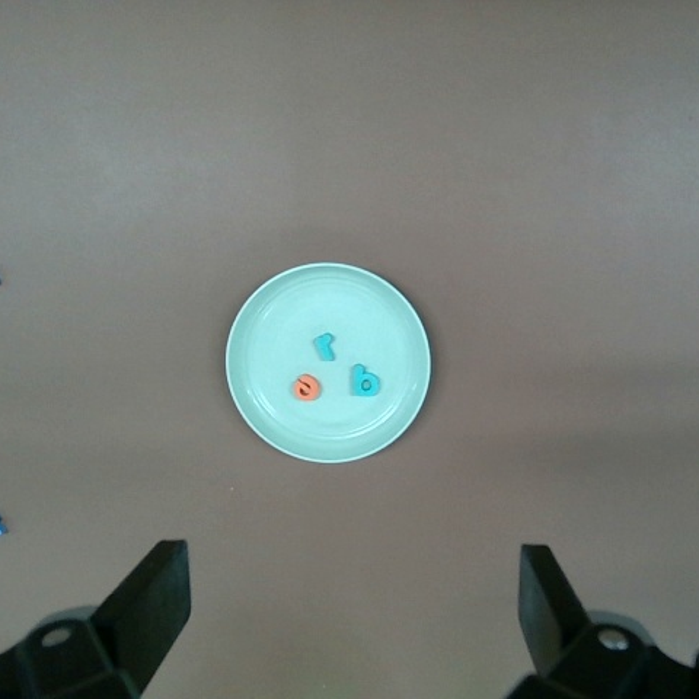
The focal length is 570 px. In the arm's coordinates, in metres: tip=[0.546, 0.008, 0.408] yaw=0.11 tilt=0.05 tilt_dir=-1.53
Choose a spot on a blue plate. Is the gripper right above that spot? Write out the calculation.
Blue plate: at (326, 356)
Going straight down, the gripper lands at: (383, 345)
Error right in the picture ~ -0.056 m
Error up in the picture ~ -0.010 m
Picture right, in the arm's axes = (cos(yaw), sin(yaw)) = (cos(0.11), sin(0.11)) = (0.994, 0.110)
Picture up, in the arm's axes = (-sin(yaw), cos(yaw)) = (-0.110, 0.994)
Move = error right * picture right + error up * picture up = -0.056 * (0.994, 0.110) + (-0.010) * (-0.110, 0.994) = (-0.055, -0.016) m
New position = tip + move = (0.546, 0.008) + (-0.055, -0.016) = (0.491, -0.008) m
Length of the move = sqrt((-0.055)**2 + (-0.016)**2) = 0.057 m
Lined up (within 0.02 m)? 0.057 >= 0.02, so no
